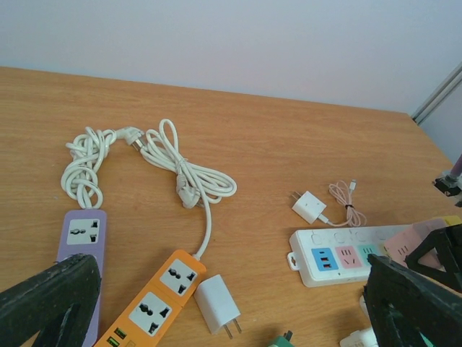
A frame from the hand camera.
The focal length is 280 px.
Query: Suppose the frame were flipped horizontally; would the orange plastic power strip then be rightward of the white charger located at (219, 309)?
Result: yes
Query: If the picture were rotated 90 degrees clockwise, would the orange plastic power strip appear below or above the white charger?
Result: above
